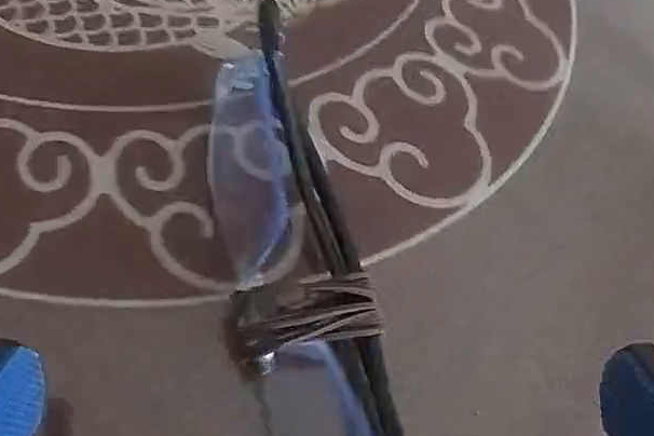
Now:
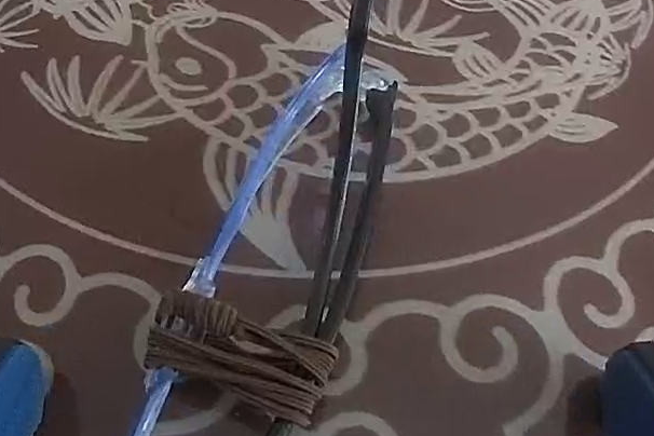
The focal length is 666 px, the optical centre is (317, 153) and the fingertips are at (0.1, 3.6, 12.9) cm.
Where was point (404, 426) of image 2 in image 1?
out of view
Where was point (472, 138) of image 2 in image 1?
[127, 31]
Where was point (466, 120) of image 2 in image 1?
[132, 18]
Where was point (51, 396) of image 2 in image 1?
out of view
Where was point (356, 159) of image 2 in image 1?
[39, 24]
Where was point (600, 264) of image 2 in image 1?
[169, 144]
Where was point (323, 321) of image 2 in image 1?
out of view
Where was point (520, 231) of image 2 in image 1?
[122, 101]
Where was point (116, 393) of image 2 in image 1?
out of view
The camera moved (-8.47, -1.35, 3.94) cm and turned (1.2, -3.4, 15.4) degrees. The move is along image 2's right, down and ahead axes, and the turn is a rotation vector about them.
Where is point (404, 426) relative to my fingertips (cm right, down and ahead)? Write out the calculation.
Match in image 1: out of view, so can't triangulate
Depth ≈ 10.9 cm
Right of the camera ≈ 1.5 cm
Down from the camera ≈ 4.8 cm
From the fingertips = (right, down, depth) - fingertips = (1.5, 4.8, 10.9) - (0.1, 3.6, 12.9) = (1.4, 1.2, -2.0) cm
Between the fingers? yes
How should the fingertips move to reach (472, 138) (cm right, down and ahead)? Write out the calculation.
Match in image 1: (127, 31)
Lens distortion: small
Corrected for the turn = (127, 31) rotated by (-1.2, 3.4, -15.4) degrees = (146, 96)
Parallax in x = 146 - 472 = -326 px
Pixels from centre = 146 - 317 = -171 px
Depth = (focal length × move right - pixels from centre × move ahead) / parallax = (666 × (-8.47) - (-171) × 3.94) / (-326) = (-5641.02 - (-673.74)) / (-326) = -4967.28 / (-326) = 15.2 cm
Right of the camera = (x - centre x) × depth / focal length = (472 - 317) × 15.2 / 666 = 3.5 cm
Down from the camera = (y - centre y) × depth / focal length = (138 - 153) × 15.2 / 666 = -0.3 cm
From the fingertips = (right, down, depth) - fingertips = (3.5, -0.3, 15.2) - (0.1, 3.6, 12.9) = (3.4, -3.9, 2.3) cm
Between the fingers? no
